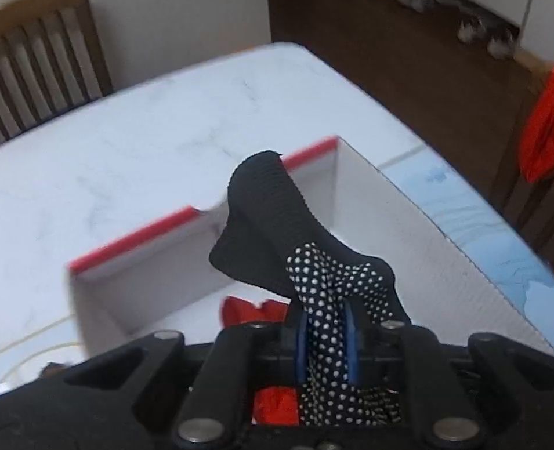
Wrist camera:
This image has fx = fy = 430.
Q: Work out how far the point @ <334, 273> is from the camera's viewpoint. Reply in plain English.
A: About 5.4 inches from the camera.
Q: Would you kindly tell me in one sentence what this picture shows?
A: A black gripper holds a black piece of fabric with a white-dotted part above an open white box on a table.
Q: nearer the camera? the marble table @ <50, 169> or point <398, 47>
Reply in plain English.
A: Looks like the marble table @ <50, 169>.
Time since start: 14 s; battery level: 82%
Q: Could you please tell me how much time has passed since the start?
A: 14 seconds have passed since the start.
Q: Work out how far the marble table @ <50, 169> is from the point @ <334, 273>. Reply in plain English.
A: Roughly 16.3 inches in a straight line.
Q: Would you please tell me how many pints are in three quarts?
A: Six pints
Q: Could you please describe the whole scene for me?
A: An open white box with a red edge sits on a pale, marble-patterned table, with something red inside it. A black gripper in the foreground is holding dark fabric, part of it dotted with white. A wooden chair back and a dark brown floor can be seen in the background.
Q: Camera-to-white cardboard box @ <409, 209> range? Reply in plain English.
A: Maybe 10.0 inches.
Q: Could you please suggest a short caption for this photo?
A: Gripper holding dark fabric over a box
